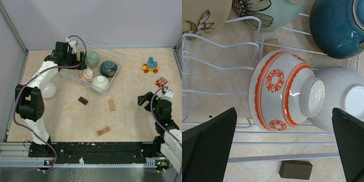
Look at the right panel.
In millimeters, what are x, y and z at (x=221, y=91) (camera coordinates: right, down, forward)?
(-84, 2, 275)

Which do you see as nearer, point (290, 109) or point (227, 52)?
point (290, 109)

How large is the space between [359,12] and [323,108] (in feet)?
0.472

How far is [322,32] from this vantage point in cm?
25.1

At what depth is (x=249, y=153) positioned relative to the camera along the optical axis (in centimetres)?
29.4

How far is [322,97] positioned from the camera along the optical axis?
0.672 ft

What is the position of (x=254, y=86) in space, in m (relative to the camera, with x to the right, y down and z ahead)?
(-0.020, -0.005, 0.187)

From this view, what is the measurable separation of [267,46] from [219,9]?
106mm

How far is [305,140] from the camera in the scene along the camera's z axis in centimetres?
31.8

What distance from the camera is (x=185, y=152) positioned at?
0.249 feet

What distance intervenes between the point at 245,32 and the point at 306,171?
27.6 centimetres

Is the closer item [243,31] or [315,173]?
[243,31]

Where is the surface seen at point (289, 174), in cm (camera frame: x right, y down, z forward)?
(3.1, 15.4, 30.0)

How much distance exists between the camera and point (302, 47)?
0.990ft

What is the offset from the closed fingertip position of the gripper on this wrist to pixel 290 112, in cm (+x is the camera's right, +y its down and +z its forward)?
(0.9, 0.5, 3.7)

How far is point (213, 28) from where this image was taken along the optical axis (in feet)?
0.639

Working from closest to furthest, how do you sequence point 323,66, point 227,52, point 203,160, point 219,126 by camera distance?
point 203,160 → point 219,126 → point 227,52 → point 323,66

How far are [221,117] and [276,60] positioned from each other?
0.326 feet

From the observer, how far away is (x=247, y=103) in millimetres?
286

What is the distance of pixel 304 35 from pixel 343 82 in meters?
0.121

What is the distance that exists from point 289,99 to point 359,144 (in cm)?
9.7

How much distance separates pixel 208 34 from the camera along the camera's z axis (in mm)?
202

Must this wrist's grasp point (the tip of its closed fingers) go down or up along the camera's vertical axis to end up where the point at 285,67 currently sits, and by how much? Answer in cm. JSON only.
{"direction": "up", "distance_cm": 4.6}

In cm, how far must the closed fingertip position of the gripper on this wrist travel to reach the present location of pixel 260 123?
6.2

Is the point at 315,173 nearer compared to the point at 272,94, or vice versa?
the point at 272,94

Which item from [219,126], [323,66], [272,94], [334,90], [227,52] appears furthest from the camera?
[323,66]

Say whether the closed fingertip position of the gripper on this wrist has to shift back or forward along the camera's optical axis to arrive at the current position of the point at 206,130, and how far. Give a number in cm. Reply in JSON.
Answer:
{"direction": "back", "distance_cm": 5.4}
